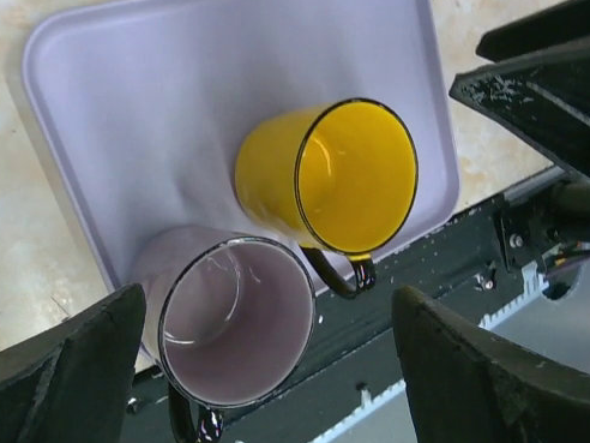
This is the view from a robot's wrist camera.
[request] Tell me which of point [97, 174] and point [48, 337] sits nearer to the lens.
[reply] point [48, 337]
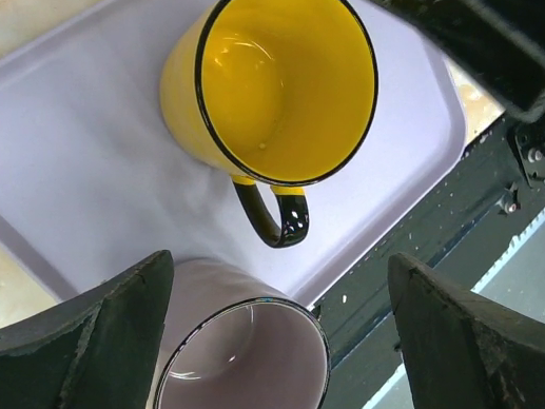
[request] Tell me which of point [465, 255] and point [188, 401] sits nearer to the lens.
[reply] point [188, 401]
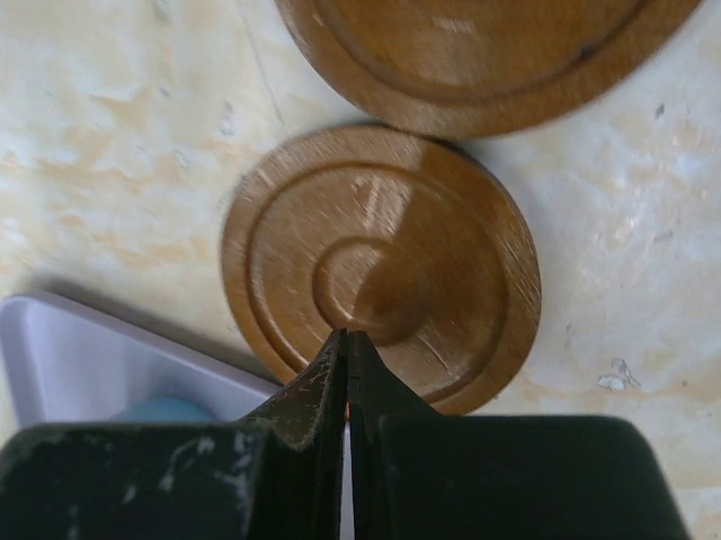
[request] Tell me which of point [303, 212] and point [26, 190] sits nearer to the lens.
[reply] point [303, 212]
